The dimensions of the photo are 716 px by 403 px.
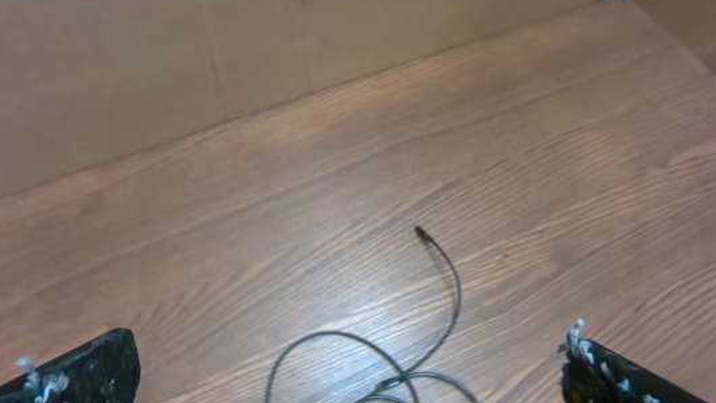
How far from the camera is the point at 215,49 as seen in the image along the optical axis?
0.613 m

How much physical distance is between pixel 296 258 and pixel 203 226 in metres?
0.147

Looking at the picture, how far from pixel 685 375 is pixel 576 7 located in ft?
2.417

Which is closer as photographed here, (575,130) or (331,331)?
(331,331)

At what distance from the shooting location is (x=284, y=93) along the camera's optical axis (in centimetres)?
74.1

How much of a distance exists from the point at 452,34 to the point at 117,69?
1.858 ft

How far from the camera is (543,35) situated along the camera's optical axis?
87.5 cm

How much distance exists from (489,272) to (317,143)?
1.106 feet

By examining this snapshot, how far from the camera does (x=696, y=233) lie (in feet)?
2.212

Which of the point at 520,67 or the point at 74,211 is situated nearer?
the point at 74,211

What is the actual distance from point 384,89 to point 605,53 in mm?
458

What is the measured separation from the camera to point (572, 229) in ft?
2.181

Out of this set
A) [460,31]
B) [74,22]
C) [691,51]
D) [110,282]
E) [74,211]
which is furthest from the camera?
[691,51]

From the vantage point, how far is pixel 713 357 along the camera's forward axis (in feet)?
1.915

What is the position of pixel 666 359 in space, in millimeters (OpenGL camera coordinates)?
(415, -212, -580)

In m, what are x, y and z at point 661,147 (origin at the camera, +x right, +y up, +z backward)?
(0.527, 0.094, -0.751)

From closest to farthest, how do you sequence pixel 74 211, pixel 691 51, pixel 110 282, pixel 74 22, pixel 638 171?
pixel 74 22, pixel 110 282, pixel 74 211, pixel 638 171, pixel 691 51

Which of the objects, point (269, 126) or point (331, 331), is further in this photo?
point (269, 126)

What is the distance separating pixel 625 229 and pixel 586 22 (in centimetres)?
48.0

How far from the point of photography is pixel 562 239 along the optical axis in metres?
0.655

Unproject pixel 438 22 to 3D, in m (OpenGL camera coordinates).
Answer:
(0.143, 0.318, -0.772)

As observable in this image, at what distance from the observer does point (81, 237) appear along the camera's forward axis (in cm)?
62.3

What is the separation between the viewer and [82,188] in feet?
2.166
